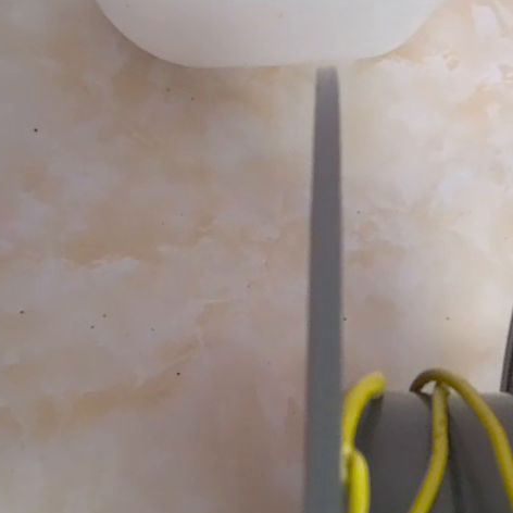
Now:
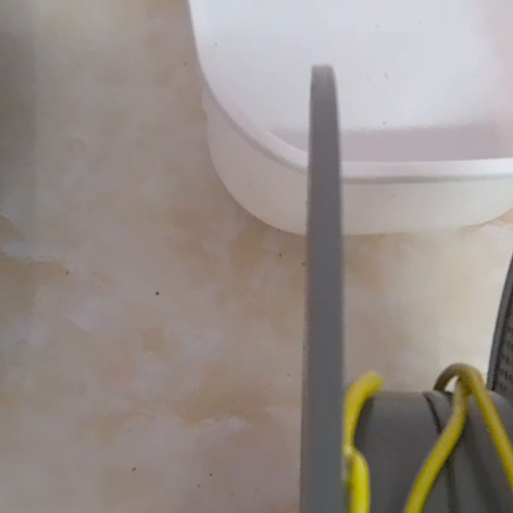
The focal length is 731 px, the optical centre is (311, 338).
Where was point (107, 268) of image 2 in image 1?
out of view
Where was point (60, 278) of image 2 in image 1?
out of view
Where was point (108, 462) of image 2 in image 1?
out of view
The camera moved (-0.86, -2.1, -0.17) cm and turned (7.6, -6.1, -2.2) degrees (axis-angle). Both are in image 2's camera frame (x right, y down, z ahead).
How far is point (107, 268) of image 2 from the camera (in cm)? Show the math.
Same point in image 1: out of view, so can't triangulate
Depth ≈ 27.7 cm
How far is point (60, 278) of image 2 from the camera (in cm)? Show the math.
Same point in image 1: out of view, so can't triangulate
Depth ≈ 27.2 cm
